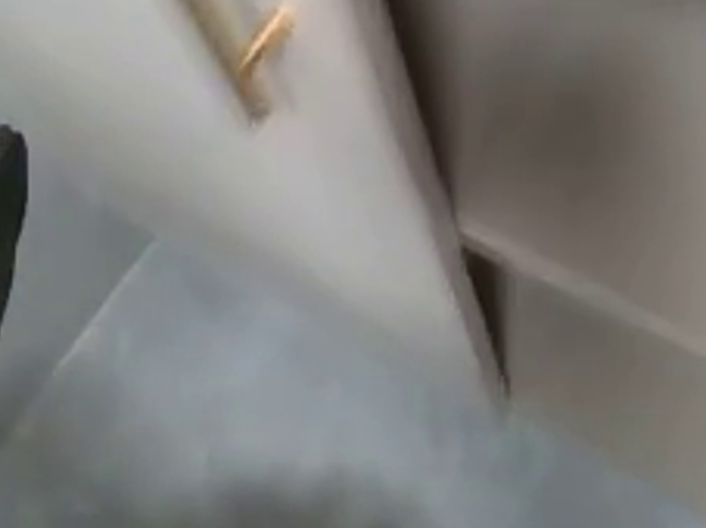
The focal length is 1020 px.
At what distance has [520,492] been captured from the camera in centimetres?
88.8

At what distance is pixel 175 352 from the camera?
3.311ft

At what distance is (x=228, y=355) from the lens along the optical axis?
997 millimetres

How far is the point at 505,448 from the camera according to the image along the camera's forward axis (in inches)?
35.73

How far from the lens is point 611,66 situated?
527mm

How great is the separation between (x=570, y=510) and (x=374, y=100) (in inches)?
22.64

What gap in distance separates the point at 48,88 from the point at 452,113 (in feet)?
1.024

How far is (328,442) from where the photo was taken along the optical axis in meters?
0.941

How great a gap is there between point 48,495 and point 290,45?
0.709 meters

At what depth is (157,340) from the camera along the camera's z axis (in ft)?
3.345

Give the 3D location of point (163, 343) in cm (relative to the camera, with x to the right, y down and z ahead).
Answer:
(-18.8, 7.7, 101.6)

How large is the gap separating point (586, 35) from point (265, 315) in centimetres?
54.1

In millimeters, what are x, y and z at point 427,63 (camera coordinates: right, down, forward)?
(41, -110, 552)

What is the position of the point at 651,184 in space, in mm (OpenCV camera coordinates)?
(145, -39, 495)

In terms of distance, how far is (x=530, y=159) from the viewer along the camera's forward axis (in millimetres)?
515

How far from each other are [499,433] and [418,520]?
0.103 meters

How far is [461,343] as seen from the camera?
0.647 m
